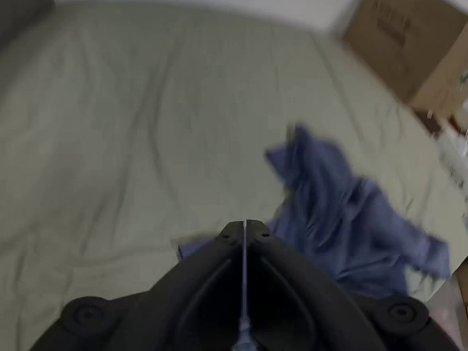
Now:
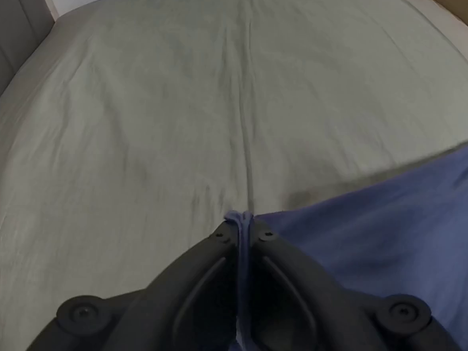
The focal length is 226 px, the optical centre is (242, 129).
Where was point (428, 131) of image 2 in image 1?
[266, 127]
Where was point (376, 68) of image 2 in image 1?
[249, 89]
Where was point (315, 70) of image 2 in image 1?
[207, 83]
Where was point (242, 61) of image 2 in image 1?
[168, 70]
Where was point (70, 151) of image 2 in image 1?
[59, 93]
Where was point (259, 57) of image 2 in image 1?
[178, 69]
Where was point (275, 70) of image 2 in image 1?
[183, 78]
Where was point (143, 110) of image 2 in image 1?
[106, 82]
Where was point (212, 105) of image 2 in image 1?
[142, 87]
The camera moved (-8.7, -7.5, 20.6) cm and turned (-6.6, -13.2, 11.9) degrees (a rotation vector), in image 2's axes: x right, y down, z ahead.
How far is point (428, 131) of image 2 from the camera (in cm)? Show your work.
In image 1: (266, 127)
Lens distortion: too large to triangulate
Depth by eye ≈ 21.5 cm
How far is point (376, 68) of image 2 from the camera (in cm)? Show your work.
In image 1: (249, 89)
Lens distortion: too large to triangulate
Depth by eye ≈ 28.5 cm
